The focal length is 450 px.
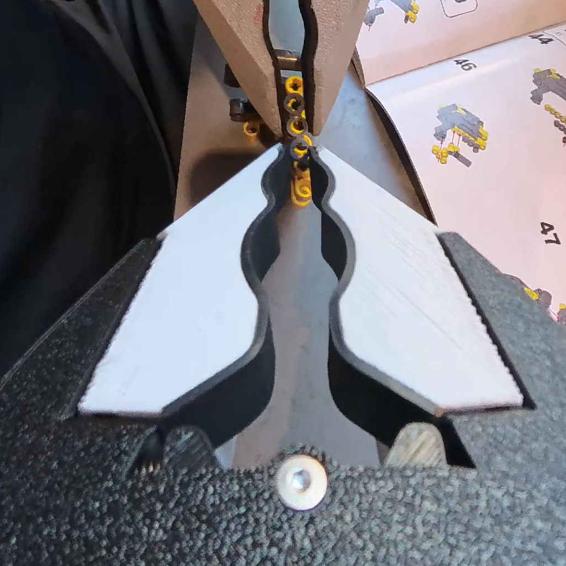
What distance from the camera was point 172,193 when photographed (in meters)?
0.264

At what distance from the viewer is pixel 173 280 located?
0.286 ft

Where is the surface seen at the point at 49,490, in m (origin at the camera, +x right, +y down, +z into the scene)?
(-0.028, 0.024, 0.062)

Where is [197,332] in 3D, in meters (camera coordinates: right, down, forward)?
(-0.014, 0.007, 0.078)

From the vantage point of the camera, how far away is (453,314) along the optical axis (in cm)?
8.0

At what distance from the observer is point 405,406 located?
0.069 m

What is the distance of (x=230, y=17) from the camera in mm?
118

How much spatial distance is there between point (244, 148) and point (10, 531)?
6.77 inches

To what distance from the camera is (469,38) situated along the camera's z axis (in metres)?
0.205

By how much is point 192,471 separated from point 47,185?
0.158 metres

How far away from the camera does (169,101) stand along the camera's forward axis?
27.9 centimetres

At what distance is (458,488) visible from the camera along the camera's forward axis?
56 mm

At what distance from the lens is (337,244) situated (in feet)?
0.341

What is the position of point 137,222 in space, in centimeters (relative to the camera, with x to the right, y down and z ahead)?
(-7.2, -3.2, 22.3)
